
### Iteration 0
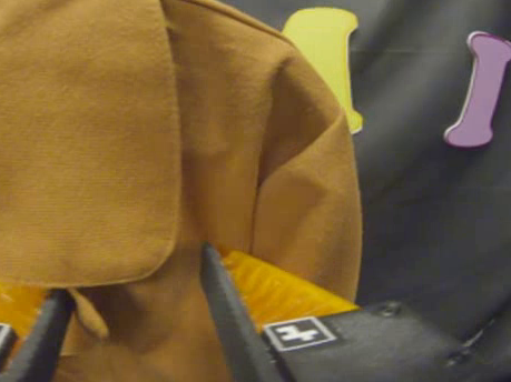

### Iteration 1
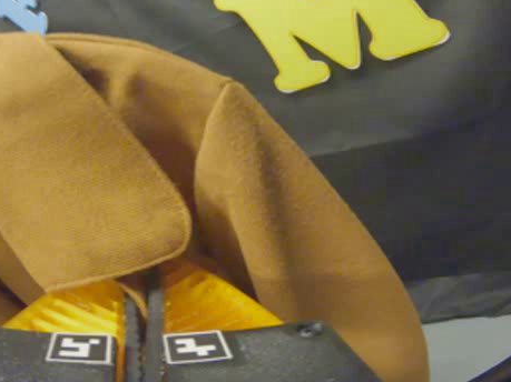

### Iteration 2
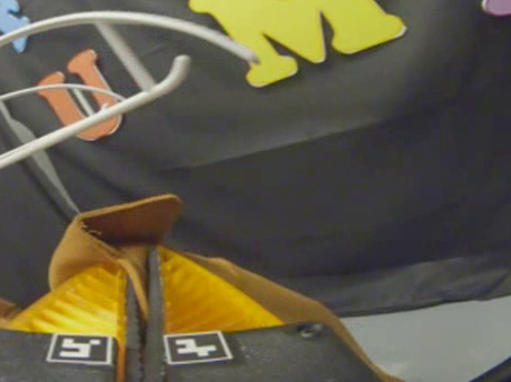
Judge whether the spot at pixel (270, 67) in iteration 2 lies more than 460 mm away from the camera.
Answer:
yes
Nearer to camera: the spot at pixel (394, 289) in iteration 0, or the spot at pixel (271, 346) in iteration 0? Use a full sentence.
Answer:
In the depth comparison of the spot at pixel (394, 289) in iteration 0 and the spot at pixel (271, 346) in iteration 0, the closer one is the spot at pixel (271, 346) in iteration 0.
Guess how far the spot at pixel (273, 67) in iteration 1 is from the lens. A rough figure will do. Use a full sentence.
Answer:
Seen from the camera, the spot at pixel (273, 67) in iteration 1 lies at a depth of 660 mm.
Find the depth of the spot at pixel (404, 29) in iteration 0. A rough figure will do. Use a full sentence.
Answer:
Along the camera's viewing axis, the spot at pixel (404, 29) in iteration 0 is 525 mm out.
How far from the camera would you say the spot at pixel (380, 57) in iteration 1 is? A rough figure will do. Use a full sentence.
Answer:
Looking through the camera, the spot at pixel (380, 57) in iteration 1 is about 551 mm away.
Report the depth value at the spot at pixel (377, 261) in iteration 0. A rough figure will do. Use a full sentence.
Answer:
The camera sees the spot at pixel (377, 261) in iteration 0 at a depth of 774 mm.
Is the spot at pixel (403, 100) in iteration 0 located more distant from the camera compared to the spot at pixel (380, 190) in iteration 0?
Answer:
no
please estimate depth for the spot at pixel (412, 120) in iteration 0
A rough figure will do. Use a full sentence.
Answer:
The spot at pixel (412, 120) in iteration 0 is at a depth of 594 mm.
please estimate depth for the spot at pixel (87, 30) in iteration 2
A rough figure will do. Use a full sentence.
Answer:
Seen from the camera, the spot at pixel (87, 30) in iteration 2 lies at a depth of 737 mm.
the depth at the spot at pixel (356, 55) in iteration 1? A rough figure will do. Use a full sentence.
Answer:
The spot at pixel (356, 55) in iteration 1 appears at a camera distance of 562 mm.
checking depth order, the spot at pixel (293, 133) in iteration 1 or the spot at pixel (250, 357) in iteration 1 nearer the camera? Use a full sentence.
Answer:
Between the spot at pixel (250, 357) in iteration 1 and the spot at pixel (293, 133) in iteration 1, the nearer to the camera turns out to be the spot at pixel (250, 357) in iteration 1.
